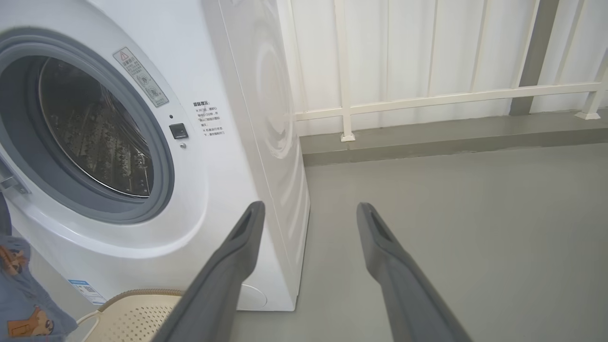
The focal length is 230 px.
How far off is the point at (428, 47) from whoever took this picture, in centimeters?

I'd say 100.0 centimeters.

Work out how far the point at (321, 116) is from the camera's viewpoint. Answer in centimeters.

119.7 centimeters or so.

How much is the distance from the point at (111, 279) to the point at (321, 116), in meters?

Just about 1.040 meters.

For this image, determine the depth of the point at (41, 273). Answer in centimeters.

80.9 centimeters or so.

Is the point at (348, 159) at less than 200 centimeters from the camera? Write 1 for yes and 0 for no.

1

